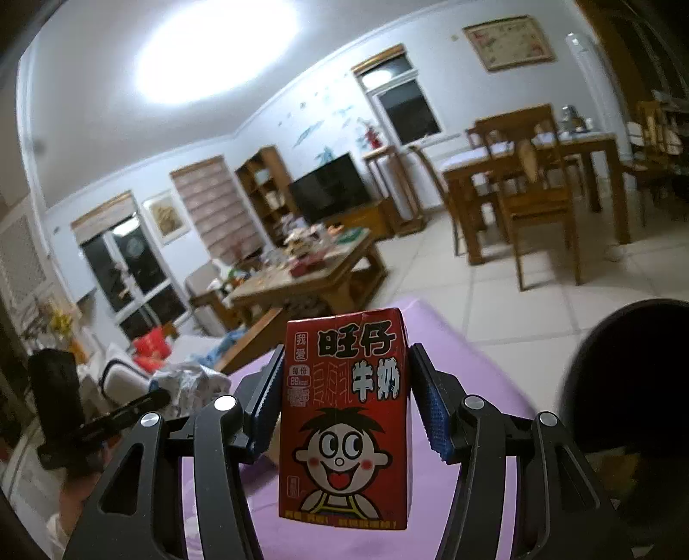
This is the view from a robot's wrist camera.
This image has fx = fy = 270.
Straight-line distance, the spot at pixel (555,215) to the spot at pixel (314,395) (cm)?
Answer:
152.8 cm
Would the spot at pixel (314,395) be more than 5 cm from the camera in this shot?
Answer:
yes
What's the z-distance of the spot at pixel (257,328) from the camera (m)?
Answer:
1.143 m
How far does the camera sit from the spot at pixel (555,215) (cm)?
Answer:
104.5 cm
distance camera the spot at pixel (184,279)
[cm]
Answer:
313.1 cm
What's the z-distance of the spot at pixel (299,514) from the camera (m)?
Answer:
0.070 m
